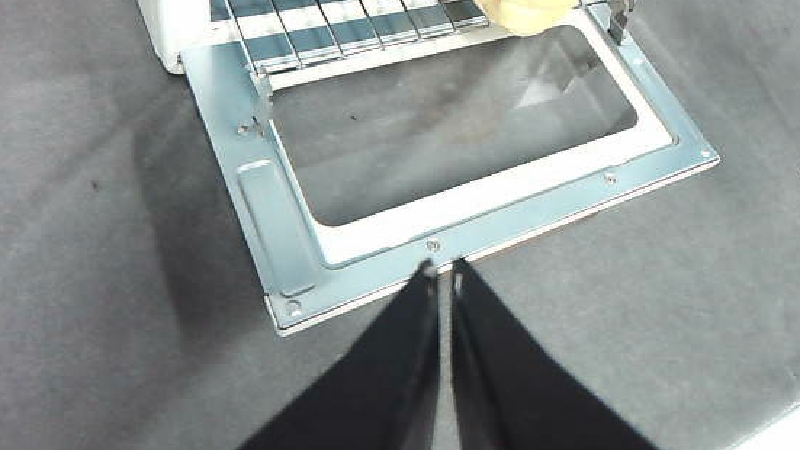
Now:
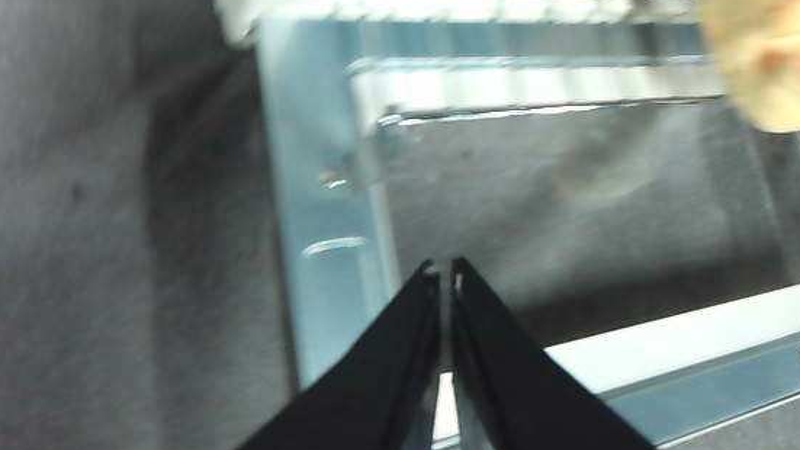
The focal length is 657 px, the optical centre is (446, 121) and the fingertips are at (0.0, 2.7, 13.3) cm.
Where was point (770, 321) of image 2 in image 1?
[578, 163]
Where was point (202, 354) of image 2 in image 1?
[193, 264]
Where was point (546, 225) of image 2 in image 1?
[420, 148]
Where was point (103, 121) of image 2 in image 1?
[104, 143]
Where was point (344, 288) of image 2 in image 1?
[268, 191]
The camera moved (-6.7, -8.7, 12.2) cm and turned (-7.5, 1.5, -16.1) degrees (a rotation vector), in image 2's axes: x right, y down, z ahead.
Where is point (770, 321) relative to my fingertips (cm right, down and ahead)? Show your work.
Match in image 1: (578, 163)
Lens distortion: small
Corrected for the turn = (578, 163) rotated by (7.5, -1.5, 16.1) degrees = (555, 110)
Parallax in x = 555 − 770 = -215 px
Pixels from centre = 555 − 446 = 109 px
Depth = (focal length × move right − pixels from centre × move ahead) ÷ parallax = (657 × (-6.7) − 109 × 12.2) ÷ (-215) = (-4401.9 − 1329.8) ÷ (-215) = -5731.7 ÷ (-215) = 26.7 cm
Right of the camera ≈ 13.0 cm
Down from the camera ≈ 8.1 cm
Offset = (right, down, depth) − fingertips = (13.0, 8.1, 26.7) − (0.0, 2.7, 13.3) = (13.0, 5.4, 13.4) cm
Between the fingers? no
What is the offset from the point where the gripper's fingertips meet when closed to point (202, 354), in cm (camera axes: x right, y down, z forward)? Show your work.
Match in image 1: (193, 264)
Lens distortion: small
Corrected for the turn = (193, 264) rotated by (7.5, -1.5, 16.1) degrees = (159, 101)
Parallax in y = 101 − 354 = -253 px
Pixels from centre = 101 − 121 = -20 px
Depth = (focal length × move down − pixels from centre × move ahead) ÷ parallax = (657 × (-8.7) − (-20) × 12.2) ÷ (-253) = (-5715.9 − (-244)) ÷ (-253) = -5471.9 ÷ (-253) = 21.6 cm
Right of the camera = (x − centre x) × depth ÷ focal length = (202 − 446) × 21.6 ÷ 657 = -8.0 cm
Down from the camera = (y − centre y) × depth ÷ focal length = (354 − 121) × 21.6 ÷ 657 = 7.7 cm
Offset = (right, down, depth) − fingertips = (-8.0, 7.7, 21.6) − (0.0, 2.7, 13.3) = (-8.0, 5.0, 8.3) cm
Between the fingers? no
